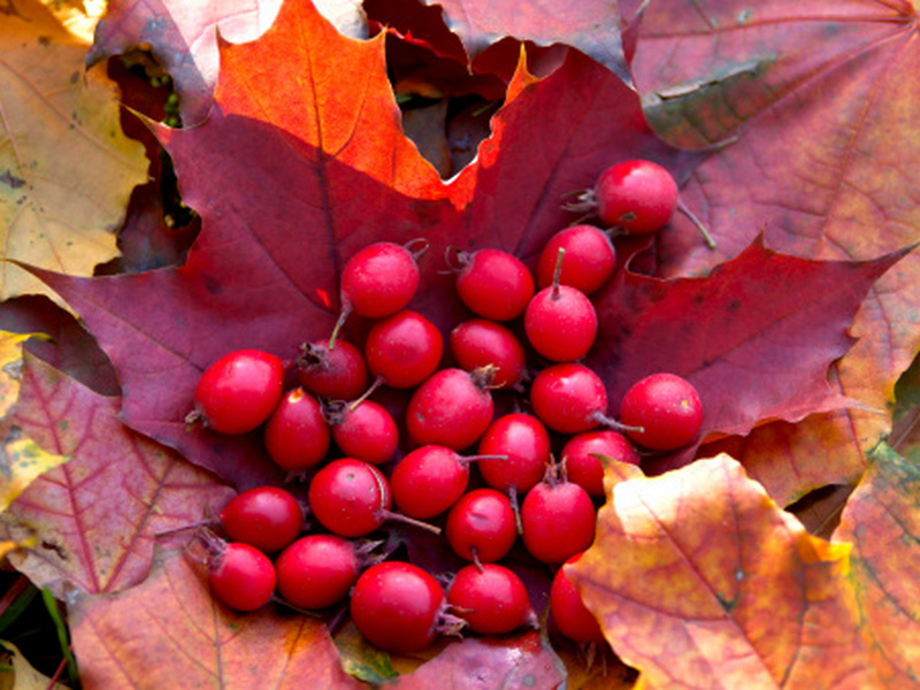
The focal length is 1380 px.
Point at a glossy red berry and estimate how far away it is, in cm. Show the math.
Position in the image: (429, 481)
Edge pixels: (395, 501), (475, 455)
Span in pixels = √((475 − 395)² + (501 − 455)²) = 92 px
Actual span ≈ 1.5 cm
Distance = focal length × actual span ÷ span in pixels = 1380 × 1.5 ÷ 92 = 22.5 cm
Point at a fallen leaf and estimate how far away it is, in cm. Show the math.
Position in the image: (332, 214)
Edge pixels: (98, 338), (608, 71)
Span in pixels = √((608 − 98)² + (338 − 71)²) = 576 px
Actual span ≈ 9.2 cm
Distance = focal length × actual span ÷ span in pixels = 1380 × 9.2 ÷ 576 = 22.0 cm
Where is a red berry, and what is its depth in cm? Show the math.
Position in the image: (397, 606)
Edge pixels: (359, 577), (435, 635)
Span in pixels = √((435 − 359)² + (635 − 577)²) = 96 px
Actual span ≈ 1.4 cm
Distance = focal length × actual span ÷ span in pixels = 1380 × 1.4 ÷ 96 = 20.1 cm
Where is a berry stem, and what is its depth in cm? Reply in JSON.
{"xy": [411, 521], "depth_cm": 21.4}
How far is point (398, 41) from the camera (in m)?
0.25
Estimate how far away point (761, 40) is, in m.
0.25
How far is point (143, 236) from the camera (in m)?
0.24
